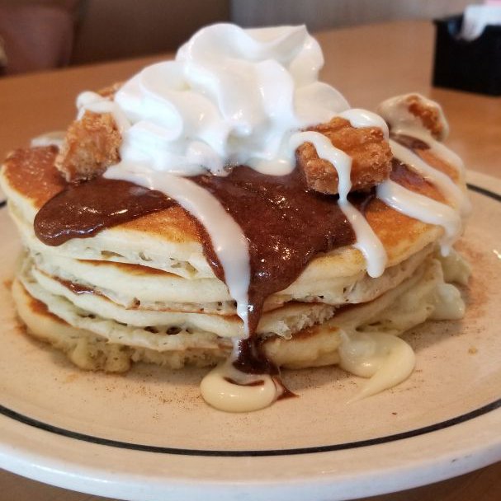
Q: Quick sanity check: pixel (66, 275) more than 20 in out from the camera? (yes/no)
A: No.
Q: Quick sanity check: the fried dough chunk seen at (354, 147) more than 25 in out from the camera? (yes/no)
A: No.
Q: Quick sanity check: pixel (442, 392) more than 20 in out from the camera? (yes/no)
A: No.
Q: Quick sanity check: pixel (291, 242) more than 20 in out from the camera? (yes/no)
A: No.
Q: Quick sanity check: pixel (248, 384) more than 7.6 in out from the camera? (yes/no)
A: Yes.
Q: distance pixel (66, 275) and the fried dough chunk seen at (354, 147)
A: ~0.094 m.
